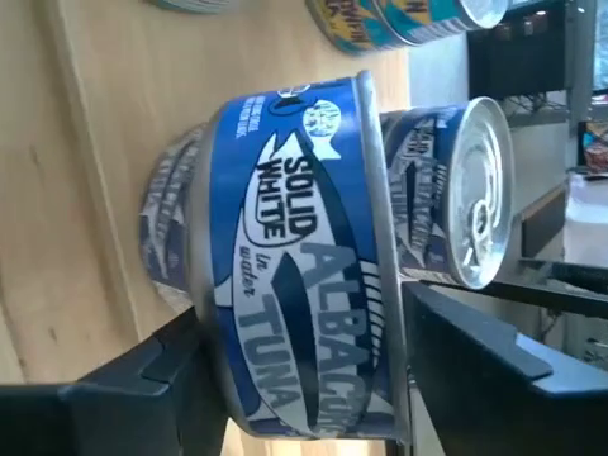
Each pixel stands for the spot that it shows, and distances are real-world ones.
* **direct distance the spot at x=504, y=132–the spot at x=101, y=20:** 0.18 m
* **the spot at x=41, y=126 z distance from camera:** 0.15 m
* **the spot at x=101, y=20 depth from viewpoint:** 0.13 m
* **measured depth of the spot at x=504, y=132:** 0.21 m
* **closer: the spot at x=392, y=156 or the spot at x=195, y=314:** The spot at x=195, y=314
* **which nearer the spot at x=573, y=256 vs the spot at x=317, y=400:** The spot at x=317, y=400
